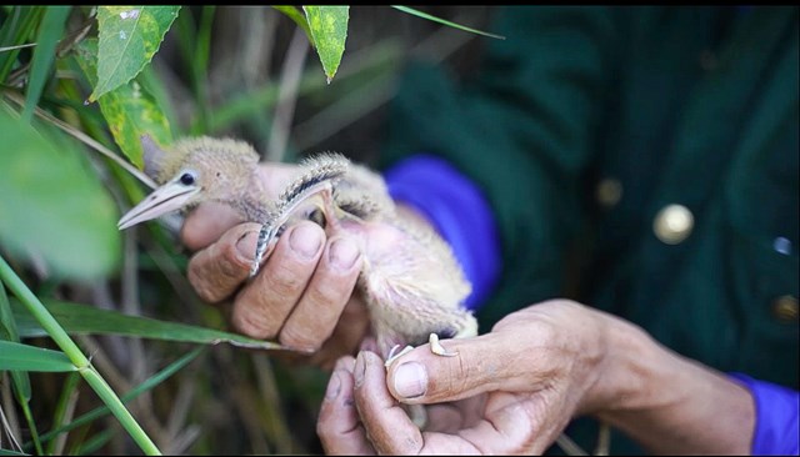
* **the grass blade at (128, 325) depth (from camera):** 62.1 centimetres
